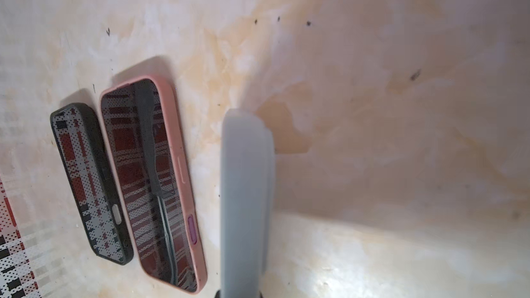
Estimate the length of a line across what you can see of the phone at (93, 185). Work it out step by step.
Actual size: about 15.1 cm
Edge pixels: (68, 104), (118, 263)
Apparent size = sqrt((118 - 68)^2 + (263 - 104)^2) = 167 px
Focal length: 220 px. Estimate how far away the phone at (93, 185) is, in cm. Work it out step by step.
Distance from the camera = focal length * actual size / apparent size = 220 * 15.1 / 167 = 19.9 cm
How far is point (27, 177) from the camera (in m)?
0.35
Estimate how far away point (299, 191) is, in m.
0.11
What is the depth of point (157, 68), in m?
0.14
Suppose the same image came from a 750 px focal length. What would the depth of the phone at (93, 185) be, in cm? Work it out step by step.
Distance from the camera = focal length * actual size / apparent size = 750 * 15.1 / 167 = 67.8 cm
